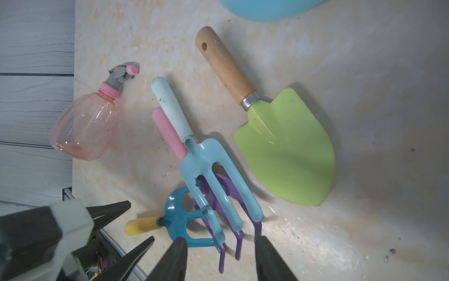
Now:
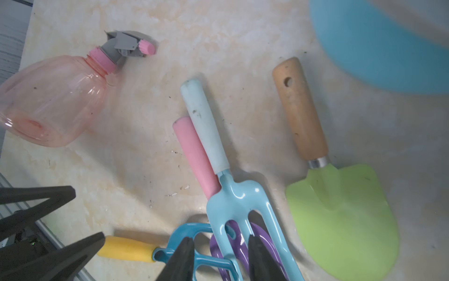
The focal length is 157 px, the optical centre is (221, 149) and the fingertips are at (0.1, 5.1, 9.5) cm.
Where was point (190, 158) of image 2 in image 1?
[166, 137]
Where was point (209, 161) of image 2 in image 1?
[176, 133]
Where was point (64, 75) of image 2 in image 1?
[85, 107]
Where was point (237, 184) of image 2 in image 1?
[199, 145]
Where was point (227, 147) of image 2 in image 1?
[192, 120]
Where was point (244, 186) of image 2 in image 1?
[204, 144]
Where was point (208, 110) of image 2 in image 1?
[171, 95]
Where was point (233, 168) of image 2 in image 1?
[198, 135]
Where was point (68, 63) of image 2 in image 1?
[86, 98]
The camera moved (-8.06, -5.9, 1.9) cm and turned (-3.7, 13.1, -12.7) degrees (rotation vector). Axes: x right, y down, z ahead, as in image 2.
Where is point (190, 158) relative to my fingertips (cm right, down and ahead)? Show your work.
Match in image 1: (166, 137)
Lens distortion: small
Corrected for the turn = (166, 137) rotated by (3.7, -13.1, 12.7) degrees = (127, 107)
Shift in x = 127 - 190 = -63 px
Pixels from centre = 127 - 221 = -94 px
Depth = (focal length * move right - pixels from centre * move ahead) / shift = (157 * (-8.06) - (-94) * 1.9) / (-63) = (-1265.42 - (-178.6)) / (-63) = -1086.82 / (-63) = 17.3 cm
Right of the camera = (x - centre x) * depth / focal length = (190 - 221) * 17.3 / 157 = -3.4 cm
Down from the camera = (y - centre y) * depth / focal length = (158 - 149) * 17.3 / 157 = 1.0 cm
Offset = (right, down, depth) - fingertips = (-3.4, 1.0, 17.3) - (0.1, 5.1, 9.5) = (-3.5, -4.1, 7.8) cm
Between the fingers? no
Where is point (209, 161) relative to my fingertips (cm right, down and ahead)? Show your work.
Match in image 1: (176, 133)
Lens distortion: small
Corrected for the turn = (176, 133) rotated by (3.7, -13.1, 12.7) degrees = (140, 106)
Shift in x = 140 - 209 = -69 px
Pixels from centre = 140 - 221 = -81 px
Depth = (focal length * move right - pixels from centre * move ahead) / shift = (157 * (-8.06) - (-81) * 1.9) / (-69) = (-1265.42 - (-153.9)) / (-69) = -1111.52 / (-69) = 16.1 cm
Right of the camera = (x - centre x) * depth / focal length = (209 - 221) * 16.1 / 157 = -1.2 cm
Down from the camera = (y - centre y) * depth / focal length = (161 - 149) * 16.1 / 157 = 1.2 cm
Offset = (right, down, depth) - fingertips = (-1.2, 1.2, 16.1) - (0.1, 5.1, 9.5) = (-1.3, -3.9, 6.6) cm
Between the fingers? no
